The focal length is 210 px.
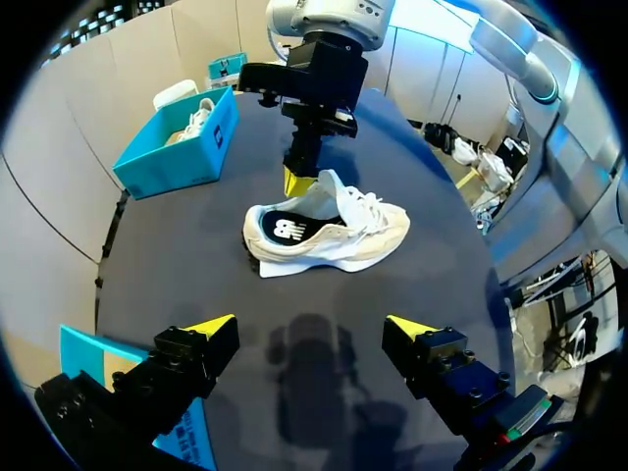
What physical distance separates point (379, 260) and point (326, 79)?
29.1cm

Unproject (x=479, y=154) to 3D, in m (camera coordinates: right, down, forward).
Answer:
(2.122, -1.090, 1.813)

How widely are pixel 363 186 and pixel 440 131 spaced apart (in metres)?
2.160

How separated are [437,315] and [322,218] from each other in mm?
272

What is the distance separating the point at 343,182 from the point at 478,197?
1927 mm

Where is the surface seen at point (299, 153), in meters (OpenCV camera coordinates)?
(-0.013, -0.092, 0.206)

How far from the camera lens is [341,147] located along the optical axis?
53.2 centimetres

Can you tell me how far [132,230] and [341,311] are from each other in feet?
1.796

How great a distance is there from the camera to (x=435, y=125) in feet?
5.920

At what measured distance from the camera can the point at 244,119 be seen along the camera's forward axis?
2.080 ft

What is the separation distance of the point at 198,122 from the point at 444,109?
2.517 meters

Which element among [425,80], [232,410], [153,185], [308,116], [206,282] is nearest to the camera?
[308,116]

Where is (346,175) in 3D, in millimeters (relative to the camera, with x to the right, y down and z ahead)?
(84, -156, 474)

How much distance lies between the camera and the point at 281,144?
0.538m

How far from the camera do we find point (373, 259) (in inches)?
13.37

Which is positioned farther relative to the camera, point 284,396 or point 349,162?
point 349,162

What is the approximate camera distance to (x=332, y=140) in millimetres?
548

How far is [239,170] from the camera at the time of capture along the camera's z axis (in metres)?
0.485

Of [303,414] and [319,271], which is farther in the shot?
[319,271]

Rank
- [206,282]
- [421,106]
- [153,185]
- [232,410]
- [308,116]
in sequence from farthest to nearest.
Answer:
[421,106], [153,185], [206,282], [232,410], [308,116]

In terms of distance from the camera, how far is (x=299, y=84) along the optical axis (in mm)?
137

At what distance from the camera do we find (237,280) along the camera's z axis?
34.4 centimetres

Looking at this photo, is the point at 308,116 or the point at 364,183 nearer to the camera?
the point at 308,116
